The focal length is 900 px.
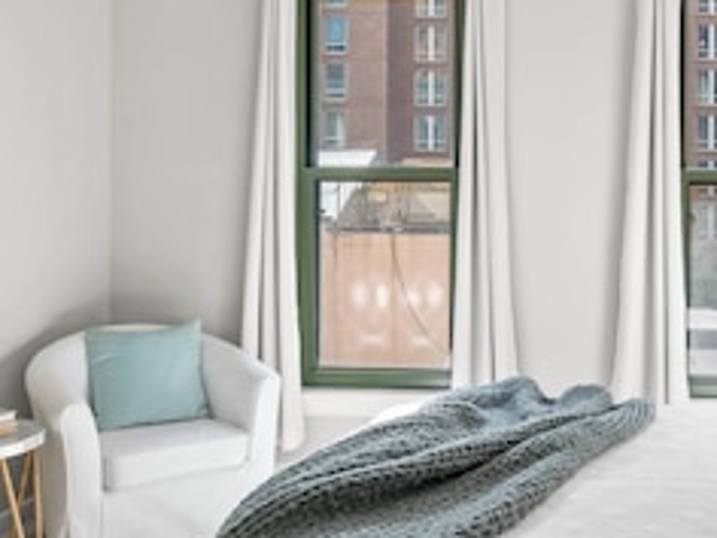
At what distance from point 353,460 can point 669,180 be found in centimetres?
213

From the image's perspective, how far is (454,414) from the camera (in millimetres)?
2317

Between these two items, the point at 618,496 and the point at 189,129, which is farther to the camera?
the point at 189,129

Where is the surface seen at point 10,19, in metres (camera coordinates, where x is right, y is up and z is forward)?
(-1.25, 0.93, 3.57)

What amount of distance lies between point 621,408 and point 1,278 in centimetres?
231

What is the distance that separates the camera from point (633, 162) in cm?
358

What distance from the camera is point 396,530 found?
1.75 metres

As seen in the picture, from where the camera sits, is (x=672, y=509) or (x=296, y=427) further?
(x=296, y=427)

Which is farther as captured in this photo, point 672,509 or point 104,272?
point 104,272

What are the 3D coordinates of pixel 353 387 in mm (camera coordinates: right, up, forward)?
(11, -515, 4097)

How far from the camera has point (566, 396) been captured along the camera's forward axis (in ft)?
8.94

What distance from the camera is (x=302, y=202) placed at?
414cm

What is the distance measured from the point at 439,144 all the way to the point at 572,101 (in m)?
0.64

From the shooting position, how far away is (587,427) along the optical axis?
2.28m

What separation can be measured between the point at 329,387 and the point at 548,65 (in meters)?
1.71

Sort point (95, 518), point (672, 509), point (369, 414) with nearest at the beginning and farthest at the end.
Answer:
point (672, 509) < point (95, 518) < point (369, 414)

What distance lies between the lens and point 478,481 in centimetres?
199

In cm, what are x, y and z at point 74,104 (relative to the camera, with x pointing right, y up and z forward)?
(-114, 69, 398)

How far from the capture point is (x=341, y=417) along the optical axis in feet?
13.5

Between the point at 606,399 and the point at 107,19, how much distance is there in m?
2.85

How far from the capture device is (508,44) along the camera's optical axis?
3742 mm

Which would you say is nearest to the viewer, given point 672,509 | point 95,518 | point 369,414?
point 672,509

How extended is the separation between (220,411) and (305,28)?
169 cm
